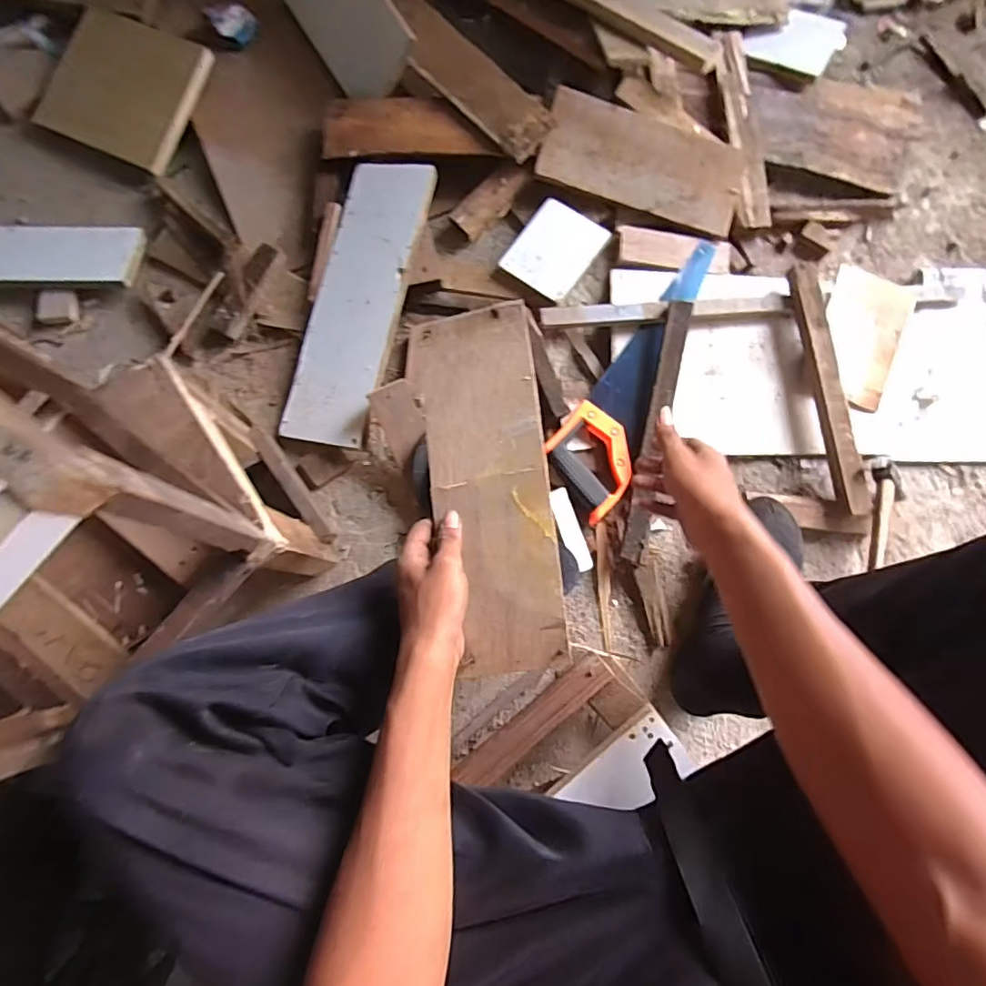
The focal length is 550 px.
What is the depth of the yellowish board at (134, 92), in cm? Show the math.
Opposite edges: (60, 59), (191, 116)
Physical span ≈ 21.8 cm
Span in the image = √((191 − 60)² + (116 − 59)²) = 143 px
Distance from the camera = focal length × physical span ÷ span in the image = 550 × 21.8 ÷ 143 = 83.8 cm
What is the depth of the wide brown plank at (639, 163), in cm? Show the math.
Opposite edges: (546, 135), (738, 201)
Physical span ≈ 29.2 cm
Span in the image = √((738 − 546)² + (201 − 135)²) = 203 px
Distance from the camera = focal length × physical span ÷ span in the image = 550 × 29.2 ÷ 203 = 79.1 cm
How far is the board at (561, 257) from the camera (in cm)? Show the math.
Opposite edges: (582, 214), (526, 287)
Physical span ≈ 12.9 cm
Span in the image = √((582 − 526)² + (287 − 214)²) = 92 px
Distance from the camera = focal length × physical span ÷ span in the image = 550 × 12.9 ÷ 92 = 77.1 cm
